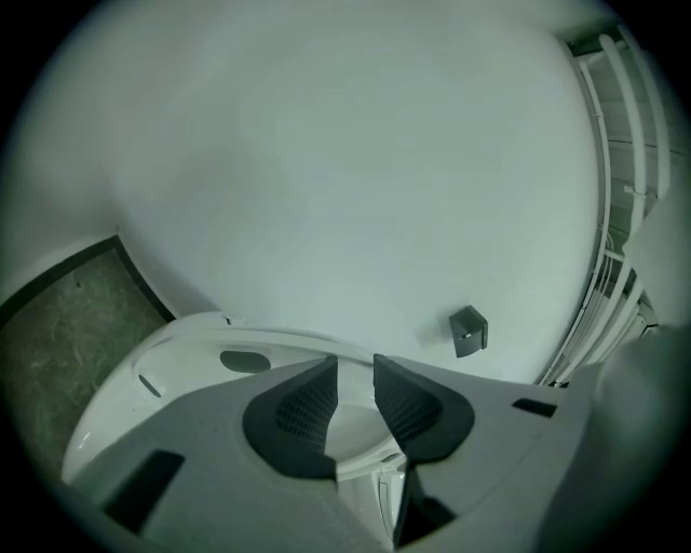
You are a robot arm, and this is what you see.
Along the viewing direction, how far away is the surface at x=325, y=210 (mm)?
363 millimetres
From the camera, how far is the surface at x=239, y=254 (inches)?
15 inches
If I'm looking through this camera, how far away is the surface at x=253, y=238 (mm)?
375 millimetres
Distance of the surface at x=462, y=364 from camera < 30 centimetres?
No
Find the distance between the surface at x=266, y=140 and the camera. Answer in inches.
11 inches
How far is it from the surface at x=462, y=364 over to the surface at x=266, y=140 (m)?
1.19 metres
